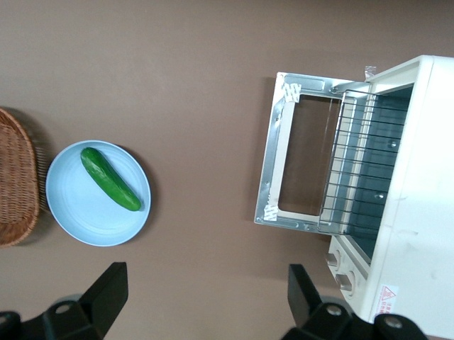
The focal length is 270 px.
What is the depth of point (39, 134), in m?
0.577
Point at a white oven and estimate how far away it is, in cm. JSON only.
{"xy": [358, 169], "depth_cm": 49.9}
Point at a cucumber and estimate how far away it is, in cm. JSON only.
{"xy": [96, 166], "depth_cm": 53.6}
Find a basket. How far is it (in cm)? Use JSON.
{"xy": [19, 191], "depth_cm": 59.4}
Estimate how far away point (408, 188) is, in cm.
33.6
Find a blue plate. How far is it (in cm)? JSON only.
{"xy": [84, 210], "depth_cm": 59.1}
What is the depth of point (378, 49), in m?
0.505
